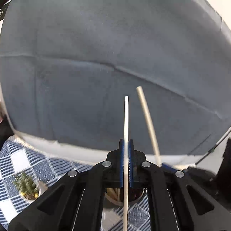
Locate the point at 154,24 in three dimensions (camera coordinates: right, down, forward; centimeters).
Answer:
(7.2, -18.0, 15.0)

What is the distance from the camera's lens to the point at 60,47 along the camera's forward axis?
0.172m

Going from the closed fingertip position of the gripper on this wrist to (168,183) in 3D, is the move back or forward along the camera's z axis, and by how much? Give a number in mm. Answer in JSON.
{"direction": "back", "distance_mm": 72}

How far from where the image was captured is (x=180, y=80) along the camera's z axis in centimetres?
22.9

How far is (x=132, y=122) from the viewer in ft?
1.020

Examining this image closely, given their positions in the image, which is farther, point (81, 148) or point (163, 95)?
point (81, 148)

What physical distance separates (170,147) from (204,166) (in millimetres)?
545

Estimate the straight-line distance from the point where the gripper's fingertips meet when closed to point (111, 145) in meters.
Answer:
0.267

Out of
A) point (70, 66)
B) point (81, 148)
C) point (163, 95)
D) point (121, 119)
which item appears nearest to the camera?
point (70, 66)

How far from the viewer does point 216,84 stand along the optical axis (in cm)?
22.9

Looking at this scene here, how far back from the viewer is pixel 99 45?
17.9 cm

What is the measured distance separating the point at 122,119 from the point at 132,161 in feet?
0.725

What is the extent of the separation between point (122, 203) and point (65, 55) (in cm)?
31.3

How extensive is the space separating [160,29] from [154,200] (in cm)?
25.5

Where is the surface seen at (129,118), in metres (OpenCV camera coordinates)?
(0.039, 0.009, 0.301)

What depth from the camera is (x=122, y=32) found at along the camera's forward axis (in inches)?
6.45

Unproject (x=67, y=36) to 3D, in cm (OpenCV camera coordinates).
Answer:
(-10.0, -15.6, 15.9)

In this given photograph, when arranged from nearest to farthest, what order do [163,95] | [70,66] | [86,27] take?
[86,27]
[70,66]
[163,95]

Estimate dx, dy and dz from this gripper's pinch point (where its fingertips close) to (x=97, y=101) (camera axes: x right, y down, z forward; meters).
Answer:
(-0.055, -0.068, 0.132)

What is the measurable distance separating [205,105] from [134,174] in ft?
1.216

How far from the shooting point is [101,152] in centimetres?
41.0

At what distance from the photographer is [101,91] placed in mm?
245

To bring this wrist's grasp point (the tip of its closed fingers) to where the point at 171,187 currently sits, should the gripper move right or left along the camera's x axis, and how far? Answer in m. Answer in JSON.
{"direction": "right", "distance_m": 0.027}

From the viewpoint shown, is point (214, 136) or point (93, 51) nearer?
point (93, 51)

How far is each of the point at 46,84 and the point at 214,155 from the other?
1.046 metres

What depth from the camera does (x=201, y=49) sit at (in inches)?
6.68

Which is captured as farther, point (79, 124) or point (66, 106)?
point (79, 124)
